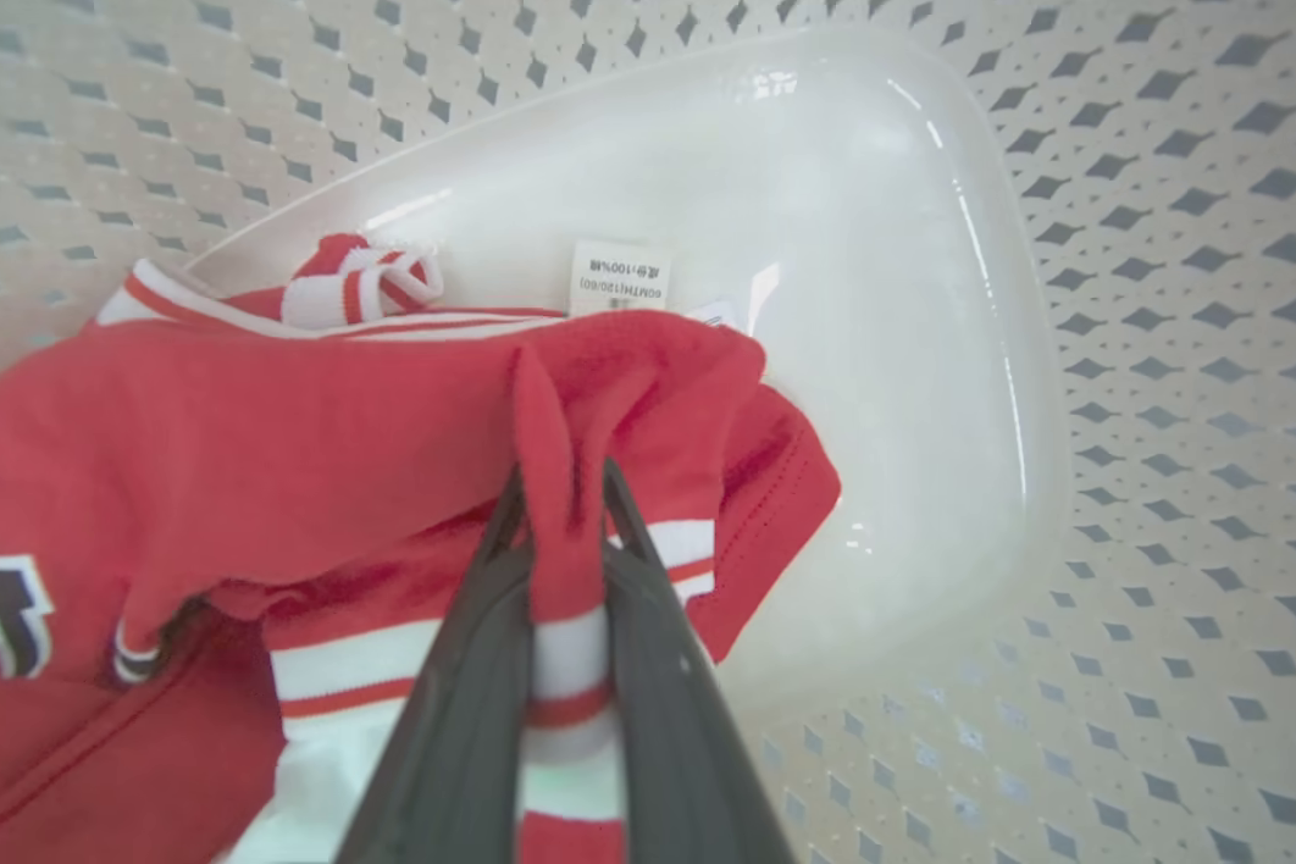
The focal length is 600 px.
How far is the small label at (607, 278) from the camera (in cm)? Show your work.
True size ≈ 3.2 cm
Edge pixels: (572, 277), (668, 282)
Size in the image = sqrt((668 - 572)^2 + (282 - 277)^2) = 96 px
Distance from the camera = focal length * true size / size in the image = 600 * 3.2 / 96 = 20.0 cm
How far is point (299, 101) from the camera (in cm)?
14.9
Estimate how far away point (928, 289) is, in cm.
19.0
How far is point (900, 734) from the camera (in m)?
0.152
